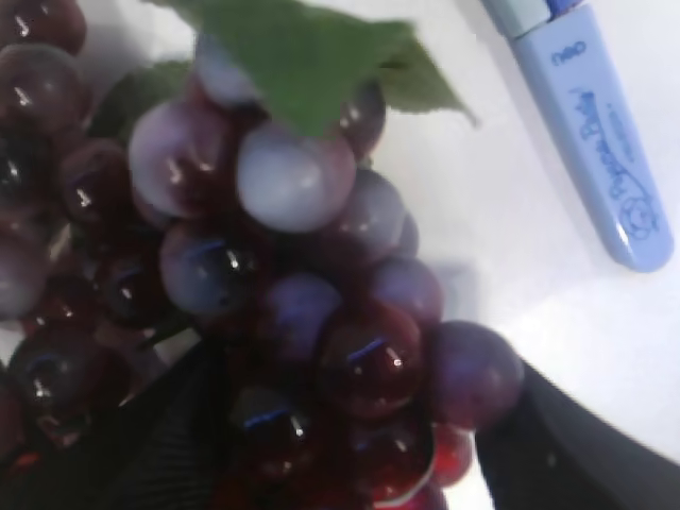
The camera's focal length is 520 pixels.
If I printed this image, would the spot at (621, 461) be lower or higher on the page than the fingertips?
lower

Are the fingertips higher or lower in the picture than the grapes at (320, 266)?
lower

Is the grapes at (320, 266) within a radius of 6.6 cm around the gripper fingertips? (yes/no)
yes

